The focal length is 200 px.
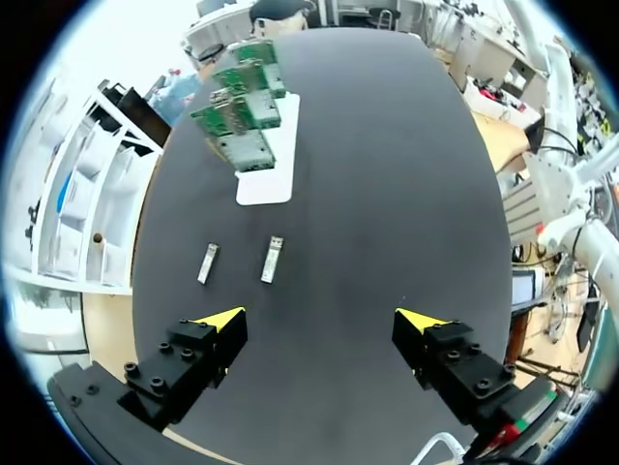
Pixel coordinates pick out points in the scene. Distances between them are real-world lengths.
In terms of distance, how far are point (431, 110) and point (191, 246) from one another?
48.7 centimetres

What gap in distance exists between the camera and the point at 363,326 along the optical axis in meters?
0.225

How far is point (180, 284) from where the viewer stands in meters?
0.261

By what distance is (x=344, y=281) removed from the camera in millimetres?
241

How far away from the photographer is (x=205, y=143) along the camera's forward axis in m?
0.322

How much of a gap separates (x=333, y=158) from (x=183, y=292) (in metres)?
0.307

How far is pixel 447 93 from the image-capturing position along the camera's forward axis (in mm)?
301

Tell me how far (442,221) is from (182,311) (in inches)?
16.06

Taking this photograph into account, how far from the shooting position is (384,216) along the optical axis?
0.254 meters

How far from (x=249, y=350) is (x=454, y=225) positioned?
0.329 metres

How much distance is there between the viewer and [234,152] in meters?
0.204

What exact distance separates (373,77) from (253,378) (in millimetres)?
583

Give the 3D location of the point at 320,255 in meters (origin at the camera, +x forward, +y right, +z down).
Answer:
(0.251, 0.002, 0.023)

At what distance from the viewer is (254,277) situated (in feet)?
0.829

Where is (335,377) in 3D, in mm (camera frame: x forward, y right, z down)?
(212, 20, 177)

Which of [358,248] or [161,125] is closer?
[358,248]

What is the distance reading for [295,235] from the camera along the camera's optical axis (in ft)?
0.854

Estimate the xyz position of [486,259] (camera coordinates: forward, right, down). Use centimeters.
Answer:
(22.3, 24.5, 3.3)

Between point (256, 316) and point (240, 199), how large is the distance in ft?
0.542

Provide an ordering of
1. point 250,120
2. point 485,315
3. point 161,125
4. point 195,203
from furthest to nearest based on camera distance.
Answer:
point 161,125
point 195,203
point 485,315
point 250,120

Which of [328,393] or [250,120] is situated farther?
[328,393]

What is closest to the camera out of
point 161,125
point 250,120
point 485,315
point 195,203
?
point 250,120
